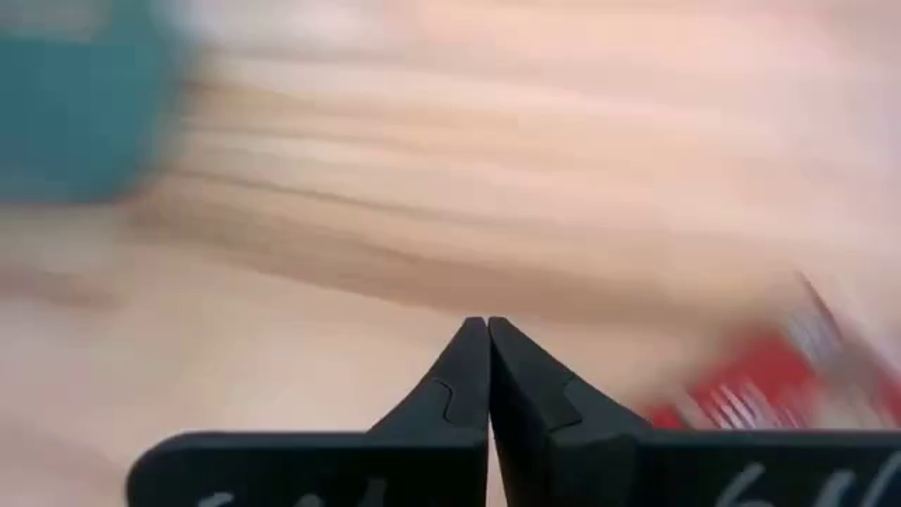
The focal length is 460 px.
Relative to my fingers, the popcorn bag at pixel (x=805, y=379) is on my right.
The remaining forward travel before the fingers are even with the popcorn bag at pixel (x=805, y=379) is 7 centimeters.
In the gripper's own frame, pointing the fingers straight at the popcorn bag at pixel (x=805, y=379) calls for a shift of 15 centimeters to the right and 6 centimeters down.
